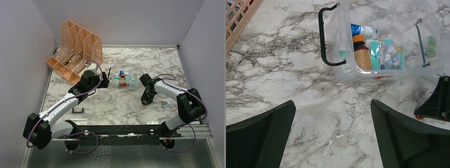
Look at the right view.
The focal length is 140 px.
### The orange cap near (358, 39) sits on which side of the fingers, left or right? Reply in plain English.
Pretty sure it's right.

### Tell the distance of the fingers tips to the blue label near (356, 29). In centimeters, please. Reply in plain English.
The gap is 23.0 cm.

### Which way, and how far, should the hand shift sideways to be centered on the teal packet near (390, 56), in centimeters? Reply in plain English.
Just about 13.3 cm to the right.

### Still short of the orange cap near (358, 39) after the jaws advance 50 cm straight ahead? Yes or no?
no

